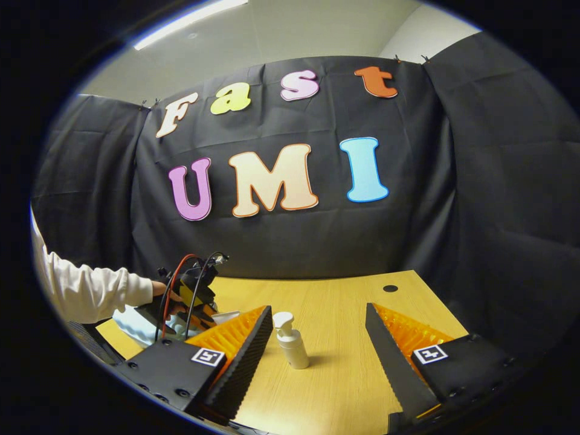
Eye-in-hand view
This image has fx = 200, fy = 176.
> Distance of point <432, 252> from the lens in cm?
68.7 cm
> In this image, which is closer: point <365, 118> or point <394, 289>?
Point <394, 289>
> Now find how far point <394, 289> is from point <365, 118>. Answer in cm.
87.3 cm
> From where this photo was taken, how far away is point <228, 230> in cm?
88.9 cm
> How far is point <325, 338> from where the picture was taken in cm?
42.2 cm
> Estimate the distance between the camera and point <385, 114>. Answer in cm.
74.1 cm
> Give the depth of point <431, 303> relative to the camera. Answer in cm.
43.8 cm
